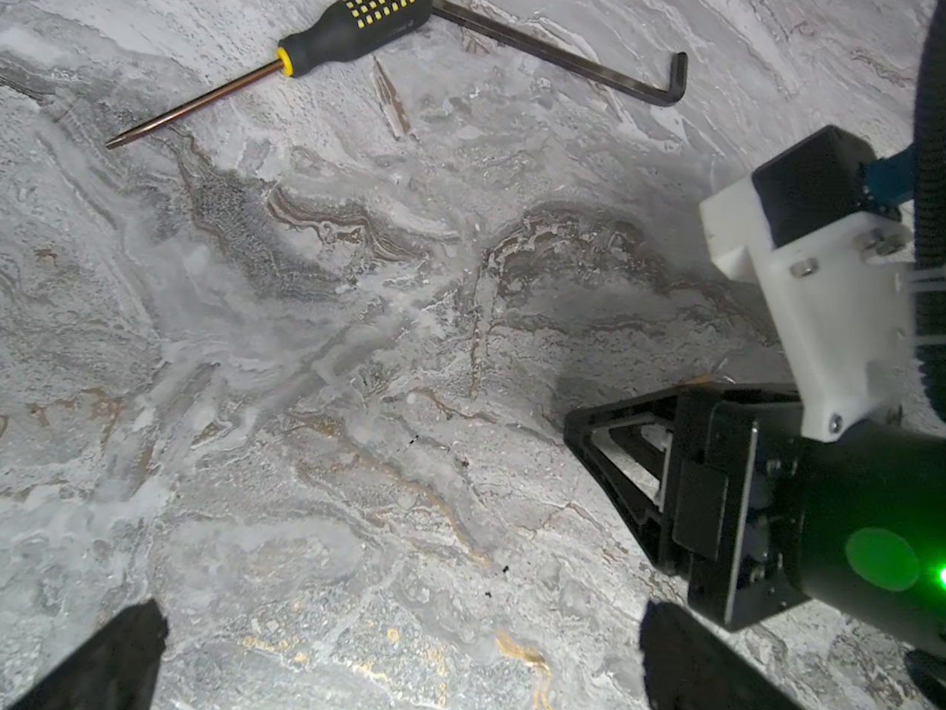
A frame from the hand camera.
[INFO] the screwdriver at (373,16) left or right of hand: left
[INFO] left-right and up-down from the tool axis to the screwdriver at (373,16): 1.2 centimeters left, then 11.8 centimeters up
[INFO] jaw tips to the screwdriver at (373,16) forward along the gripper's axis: 25.6 centimeters
